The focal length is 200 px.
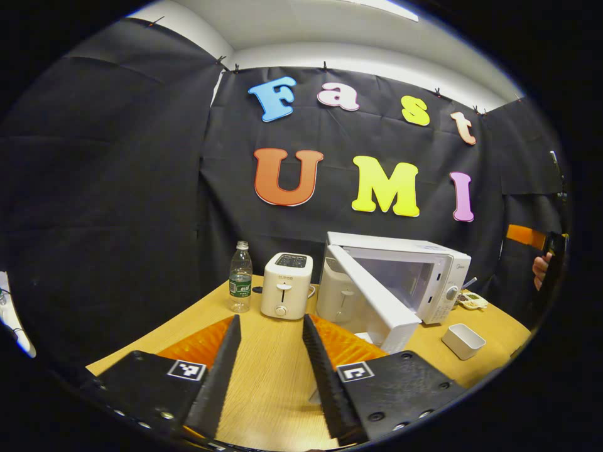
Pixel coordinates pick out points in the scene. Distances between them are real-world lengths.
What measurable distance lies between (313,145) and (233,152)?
0.357m

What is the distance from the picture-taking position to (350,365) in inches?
2.71

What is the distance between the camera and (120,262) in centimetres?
47.1

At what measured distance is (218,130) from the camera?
76.7 cm

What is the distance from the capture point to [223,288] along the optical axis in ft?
1.937

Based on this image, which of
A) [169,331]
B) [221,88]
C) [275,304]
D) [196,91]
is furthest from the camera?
[221,88]

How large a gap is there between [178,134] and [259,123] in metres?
0.375

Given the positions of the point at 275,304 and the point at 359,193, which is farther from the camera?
the point at 359,193

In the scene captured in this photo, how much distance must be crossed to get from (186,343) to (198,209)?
0.805m

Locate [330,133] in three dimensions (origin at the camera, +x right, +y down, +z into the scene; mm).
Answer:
(145, -480, 827)

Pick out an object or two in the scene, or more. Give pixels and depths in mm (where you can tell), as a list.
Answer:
- toaster (287, 294): 450 mm
- microwave oven (419, 277)
- water bottle (239, 277)
- small white dish (463, 340)

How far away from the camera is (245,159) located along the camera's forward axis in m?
0.814

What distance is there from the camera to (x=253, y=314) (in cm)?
46.5

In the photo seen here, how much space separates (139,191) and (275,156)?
578 mm

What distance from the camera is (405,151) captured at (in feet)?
2.668

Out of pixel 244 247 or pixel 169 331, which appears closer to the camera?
pixel 169 331

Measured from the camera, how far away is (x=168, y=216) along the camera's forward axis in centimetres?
64.8

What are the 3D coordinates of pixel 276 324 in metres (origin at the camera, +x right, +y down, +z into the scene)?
(-0.054, 0.272, 0.433)
